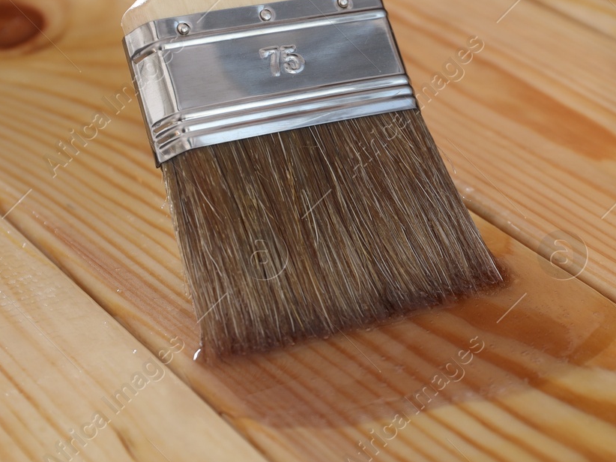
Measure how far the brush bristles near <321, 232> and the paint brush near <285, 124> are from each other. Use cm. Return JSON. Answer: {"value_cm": 3.2}
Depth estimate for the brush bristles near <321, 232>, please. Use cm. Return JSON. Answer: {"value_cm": 44.2}
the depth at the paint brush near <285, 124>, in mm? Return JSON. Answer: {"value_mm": 448}
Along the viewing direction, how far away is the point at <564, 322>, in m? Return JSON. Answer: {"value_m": 0.432}
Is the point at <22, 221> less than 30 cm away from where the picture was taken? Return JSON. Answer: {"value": false}
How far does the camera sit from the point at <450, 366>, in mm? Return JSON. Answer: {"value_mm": 418}
